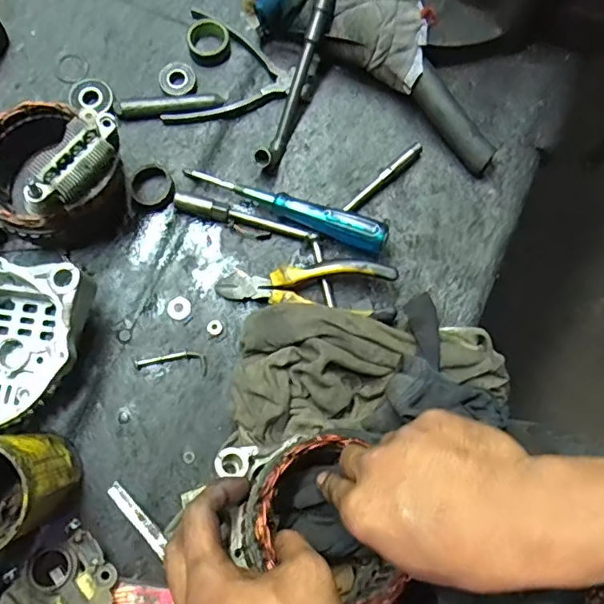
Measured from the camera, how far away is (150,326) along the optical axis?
47.8cm

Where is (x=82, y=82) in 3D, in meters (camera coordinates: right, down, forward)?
(-0.209, -0.209, 0.508)

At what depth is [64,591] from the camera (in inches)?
15.98

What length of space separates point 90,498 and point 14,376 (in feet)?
0.396

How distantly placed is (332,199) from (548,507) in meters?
0.336

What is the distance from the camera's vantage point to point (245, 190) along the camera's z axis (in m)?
0.487

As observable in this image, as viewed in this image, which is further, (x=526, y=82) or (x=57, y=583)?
(x=526, y=82)

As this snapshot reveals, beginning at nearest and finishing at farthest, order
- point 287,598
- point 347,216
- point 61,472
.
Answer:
point 287,598 < point 61,472 < point 347,216

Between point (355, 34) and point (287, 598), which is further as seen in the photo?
point (355, 34)

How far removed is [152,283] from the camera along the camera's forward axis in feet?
1.600

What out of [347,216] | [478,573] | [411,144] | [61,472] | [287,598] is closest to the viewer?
[478,573]

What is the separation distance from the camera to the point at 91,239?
1.557 ft

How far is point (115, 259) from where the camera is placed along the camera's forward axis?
1.605 feet

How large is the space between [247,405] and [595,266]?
1.306 m

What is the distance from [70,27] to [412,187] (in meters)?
0.379

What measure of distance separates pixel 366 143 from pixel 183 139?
0.582 ft

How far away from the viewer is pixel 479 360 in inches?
17.74

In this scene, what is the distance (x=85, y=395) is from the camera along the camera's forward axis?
18.32 inches

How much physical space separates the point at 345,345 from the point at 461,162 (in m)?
0.219

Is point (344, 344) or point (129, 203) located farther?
point (129, 203)

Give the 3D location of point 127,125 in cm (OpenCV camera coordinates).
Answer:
(-16.6, -16.9, 50.9)

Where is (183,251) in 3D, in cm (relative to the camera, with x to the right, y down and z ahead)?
(-11.0, -4.7, 49.5)

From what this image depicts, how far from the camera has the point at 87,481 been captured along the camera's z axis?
450 mm
